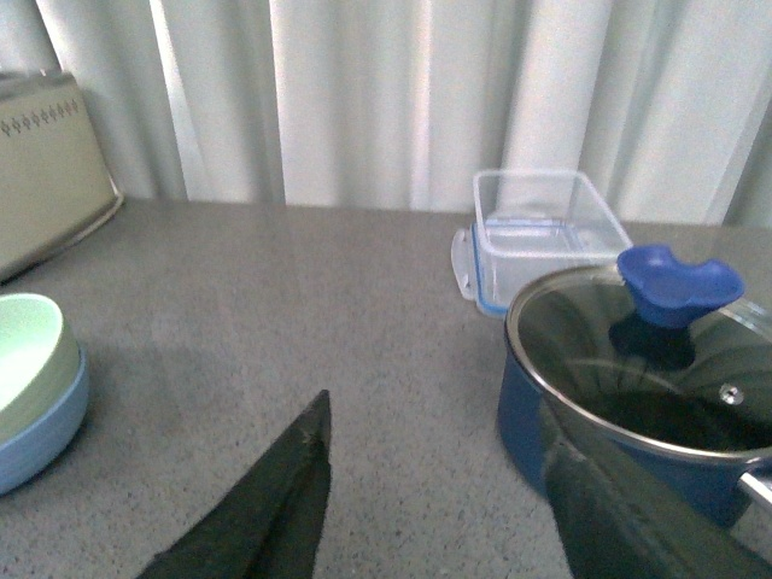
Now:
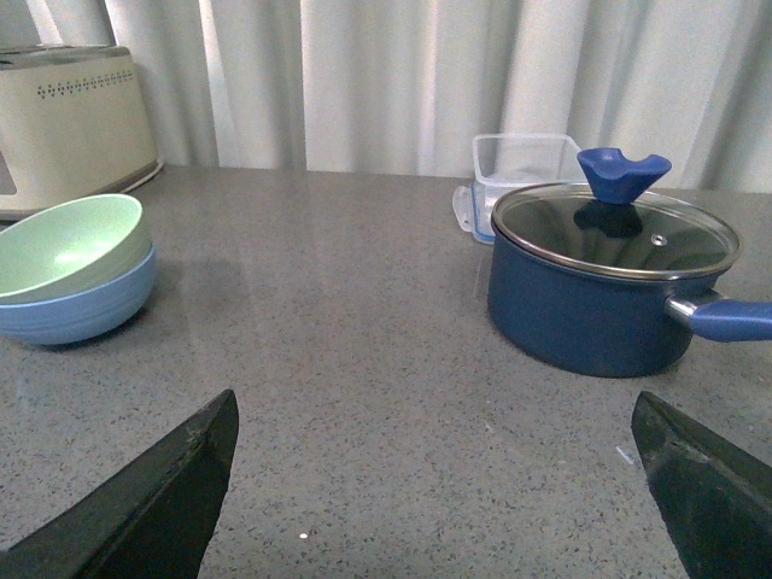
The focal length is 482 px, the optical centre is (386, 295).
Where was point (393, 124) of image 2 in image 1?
[382, 153]
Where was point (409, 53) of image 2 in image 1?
[399, 75]
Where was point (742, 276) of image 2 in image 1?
out of view
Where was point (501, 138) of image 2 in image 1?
[505, 173]
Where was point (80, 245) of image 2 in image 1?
out of view
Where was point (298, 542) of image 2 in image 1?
out of view
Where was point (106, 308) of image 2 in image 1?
[15, 465]
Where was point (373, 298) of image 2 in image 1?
[359, 408]
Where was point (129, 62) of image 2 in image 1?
[74, 90]
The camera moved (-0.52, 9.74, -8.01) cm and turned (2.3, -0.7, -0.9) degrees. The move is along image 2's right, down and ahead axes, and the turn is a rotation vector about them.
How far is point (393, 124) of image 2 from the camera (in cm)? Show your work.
Match in image 1: (382, 153)
Lens distortion: small
Without the rotation = (382, 153) rotated by (-2.3, 0.7, 0.9) degrees = (390, 174)
Shift in y = 174 - 124 = 50 px
Pixels from centre = 174 - 295 = -121 px
Depth = (focal length * move down - pixels from centre * move ahead) / shift = (482 * 9.74 - (-121) * (-8.01)) / 50 = (4694.68 - 969.21) / 50 = 3725.47 / 50 = 74.5 cm
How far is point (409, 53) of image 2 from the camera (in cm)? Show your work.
Match in image 1: (399, 75)
Lens distortion: small
Without the rotation = (399, 75) rotated by (-2.3, 0.7, 0.9) degrees = (408, 98)
Shift in y = 98 - 53 = 45 px
Pixels from centre = 98 - 295 = -197 px
Depth = (focal length * move down - pixels from centre * move ahead) / shift = (482 * 9.74 - (-197) * (-8.01)) / 45 = (4694.68 - 1577.97) / 45 = 3116.71 / 45 = 69.3 cm
